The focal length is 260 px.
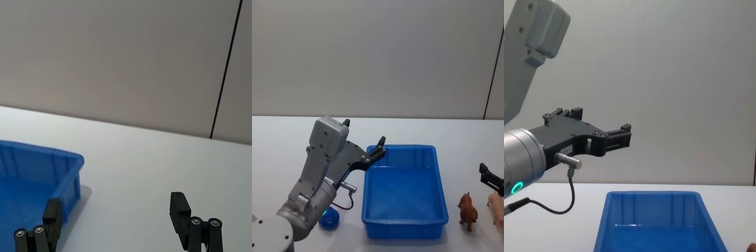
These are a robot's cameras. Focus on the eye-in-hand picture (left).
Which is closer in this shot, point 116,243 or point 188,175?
point 116,243

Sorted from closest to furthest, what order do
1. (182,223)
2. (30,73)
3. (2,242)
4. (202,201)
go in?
(182,223), (2,242), (202,201), (30,73)

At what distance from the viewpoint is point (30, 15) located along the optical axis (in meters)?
0.54

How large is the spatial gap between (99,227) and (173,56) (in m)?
0.34

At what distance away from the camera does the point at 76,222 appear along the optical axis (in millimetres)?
361

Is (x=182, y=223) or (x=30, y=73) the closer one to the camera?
(x=182, y=223)

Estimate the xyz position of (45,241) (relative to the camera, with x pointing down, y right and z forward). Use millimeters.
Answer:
(62, -43, 135)

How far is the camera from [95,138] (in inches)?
21.64

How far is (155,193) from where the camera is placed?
415 mm

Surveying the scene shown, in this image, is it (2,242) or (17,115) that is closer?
(2,242)

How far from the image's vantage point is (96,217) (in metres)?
0.37

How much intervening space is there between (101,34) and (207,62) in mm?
210

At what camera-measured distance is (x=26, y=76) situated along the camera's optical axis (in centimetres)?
62.0

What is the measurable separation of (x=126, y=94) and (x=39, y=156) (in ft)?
0.81

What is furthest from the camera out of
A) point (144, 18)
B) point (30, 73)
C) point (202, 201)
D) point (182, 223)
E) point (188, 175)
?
point (30, 73)

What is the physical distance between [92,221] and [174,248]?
0.12m

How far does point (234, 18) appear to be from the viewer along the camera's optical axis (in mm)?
447

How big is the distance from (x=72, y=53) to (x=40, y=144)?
205 mm

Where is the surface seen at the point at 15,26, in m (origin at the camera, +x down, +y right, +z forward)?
(-0.218, -0.243, 0.564)

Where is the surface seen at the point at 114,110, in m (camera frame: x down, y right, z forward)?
(-0.035, -0.027, 0.597)

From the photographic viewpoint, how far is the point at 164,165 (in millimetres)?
476

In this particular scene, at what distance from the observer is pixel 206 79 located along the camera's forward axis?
508 millimetres

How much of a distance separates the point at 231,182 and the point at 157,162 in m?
0.13
